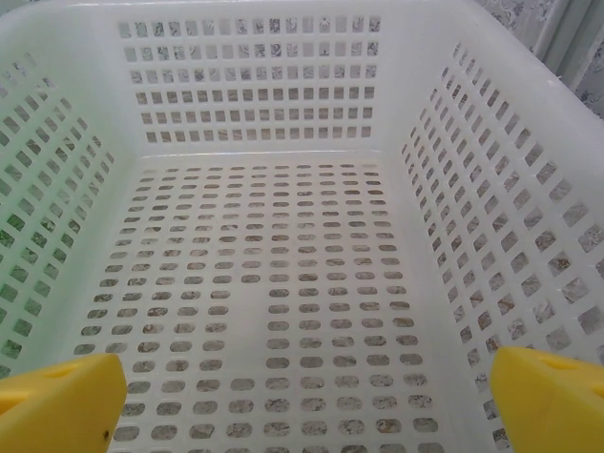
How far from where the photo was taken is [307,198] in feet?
0.85

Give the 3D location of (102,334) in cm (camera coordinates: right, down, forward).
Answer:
(-10.5, 5.7, 19.5)

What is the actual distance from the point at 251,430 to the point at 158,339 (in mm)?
66

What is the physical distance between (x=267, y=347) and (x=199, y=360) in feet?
0.11

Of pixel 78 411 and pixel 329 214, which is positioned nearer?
pixel 78 411

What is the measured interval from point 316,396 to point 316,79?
0.21m

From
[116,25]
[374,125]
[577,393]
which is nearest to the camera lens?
[577,393]

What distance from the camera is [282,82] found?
0.894 feet

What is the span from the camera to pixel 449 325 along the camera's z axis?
0.19 metres

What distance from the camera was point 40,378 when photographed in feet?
0.26

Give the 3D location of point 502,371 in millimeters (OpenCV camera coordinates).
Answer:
(49, 35, 89)

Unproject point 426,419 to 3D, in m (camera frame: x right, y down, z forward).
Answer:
(0.054, 0.084, 0.161)

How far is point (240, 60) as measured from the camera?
26.4cm

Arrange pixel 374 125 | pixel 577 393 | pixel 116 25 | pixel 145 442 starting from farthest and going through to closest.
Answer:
pixel 374 125 → pixel 116 25 → pixel 145 442 → pixel 577 393

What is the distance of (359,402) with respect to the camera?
167 mm

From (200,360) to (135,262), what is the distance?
0.269ft

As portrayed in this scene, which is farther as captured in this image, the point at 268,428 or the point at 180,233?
the point at 180,233

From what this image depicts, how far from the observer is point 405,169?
0.919 ft

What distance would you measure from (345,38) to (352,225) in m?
0.13

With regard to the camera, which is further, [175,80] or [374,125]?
[374,125]

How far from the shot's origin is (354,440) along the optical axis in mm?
157

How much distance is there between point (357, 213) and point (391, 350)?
0.10m

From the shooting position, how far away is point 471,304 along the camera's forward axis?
0.645 ft
